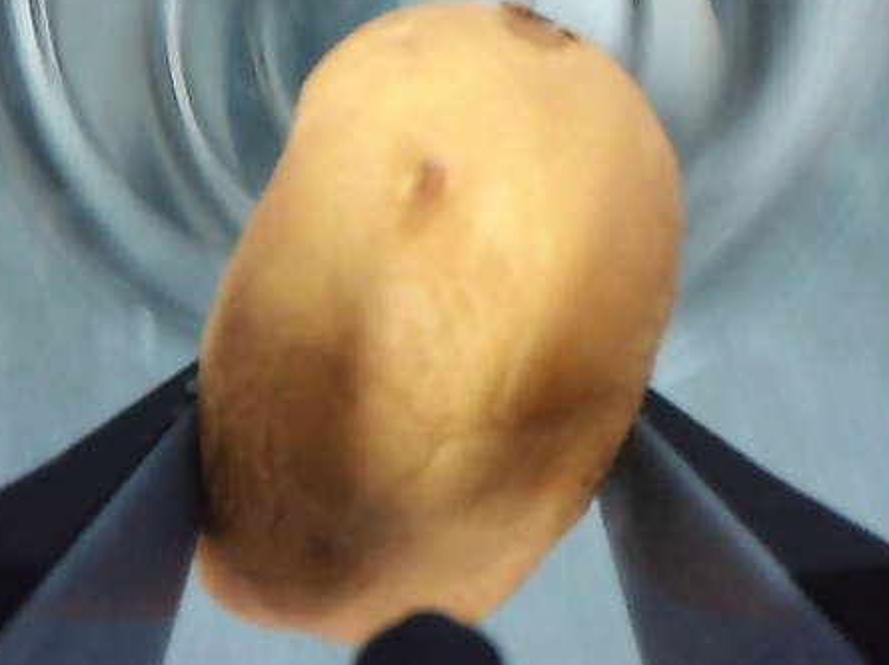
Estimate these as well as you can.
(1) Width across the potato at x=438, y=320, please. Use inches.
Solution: About 1.9 in.
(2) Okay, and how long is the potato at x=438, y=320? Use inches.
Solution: It comes to about 2.9 in.
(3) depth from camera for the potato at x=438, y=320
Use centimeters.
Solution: Close to 8.3 cm.
